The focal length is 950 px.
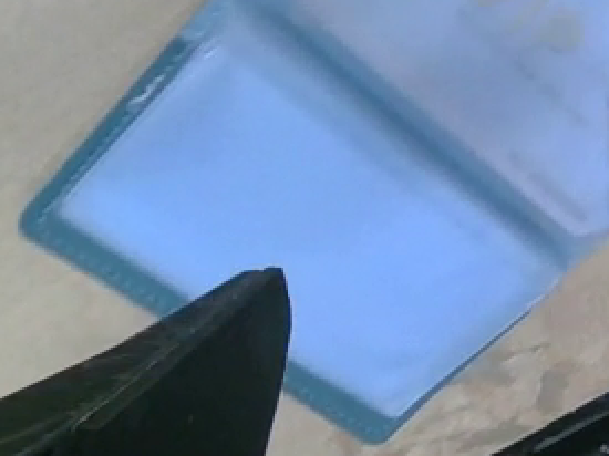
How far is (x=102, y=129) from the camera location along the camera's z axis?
22.0 cm

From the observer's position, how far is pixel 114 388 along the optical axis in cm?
10.4

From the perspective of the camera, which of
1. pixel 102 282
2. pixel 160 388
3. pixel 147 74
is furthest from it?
pixel 102 282

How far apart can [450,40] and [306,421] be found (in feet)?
0.38

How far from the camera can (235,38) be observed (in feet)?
0.66

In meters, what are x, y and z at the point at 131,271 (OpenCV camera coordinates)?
(-0.038, 0.009, 0.236)

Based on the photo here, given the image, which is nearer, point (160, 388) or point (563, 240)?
point (160, 388)

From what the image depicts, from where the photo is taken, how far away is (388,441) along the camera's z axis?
266mm

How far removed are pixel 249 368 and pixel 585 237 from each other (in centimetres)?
10.6

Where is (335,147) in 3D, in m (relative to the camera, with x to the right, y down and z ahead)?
(0.007, -0.018, 0.211)

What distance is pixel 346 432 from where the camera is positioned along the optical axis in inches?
10.40

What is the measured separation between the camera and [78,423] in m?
0.09

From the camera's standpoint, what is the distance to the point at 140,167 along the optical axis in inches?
8.68

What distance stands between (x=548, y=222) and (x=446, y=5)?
0.181ft

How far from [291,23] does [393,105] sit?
27 mm

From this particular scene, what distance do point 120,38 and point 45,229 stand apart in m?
0.05

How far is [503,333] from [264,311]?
0.11m

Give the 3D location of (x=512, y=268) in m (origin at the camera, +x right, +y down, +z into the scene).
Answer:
(0.048, 0.010, 0.219)

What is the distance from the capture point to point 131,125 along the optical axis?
0.706ft

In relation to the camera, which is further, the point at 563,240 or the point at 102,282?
the point at 102,282

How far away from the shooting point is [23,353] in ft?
0.84

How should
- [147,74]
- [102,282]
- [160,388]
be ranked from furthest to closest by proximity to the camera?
[102,282] → [147,74] → [160,388]
